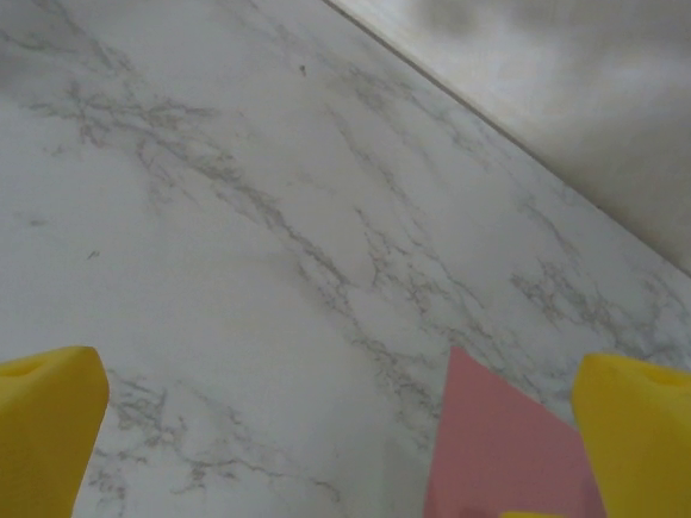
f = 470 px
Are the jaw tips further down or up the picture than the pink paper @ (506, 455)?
up

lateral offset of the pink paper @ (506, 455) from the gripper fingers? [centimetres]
10.6 right

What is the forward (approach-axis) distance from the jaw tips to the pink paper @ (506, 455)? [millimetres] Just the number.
119

